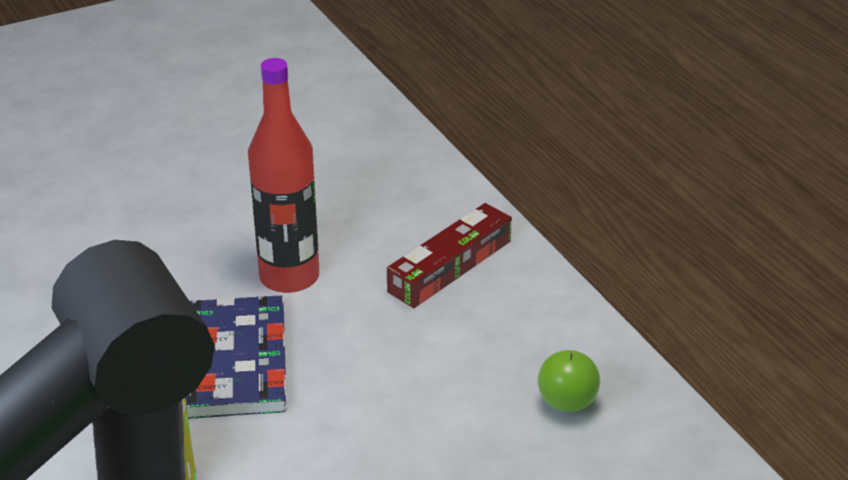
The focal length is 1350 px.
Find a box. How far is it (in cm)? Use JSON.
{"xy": [448, 255], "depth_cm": 165.3}
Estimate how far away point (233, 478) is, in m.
1.421
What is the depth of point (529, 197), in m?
3.229
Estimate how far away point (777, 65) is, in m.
3.722
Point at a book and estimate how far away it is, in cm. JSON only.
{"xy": [242, 358], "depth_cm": 154.0}
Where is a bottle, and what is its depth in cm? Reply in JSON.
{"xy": [283, 190], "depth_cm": 156.6}
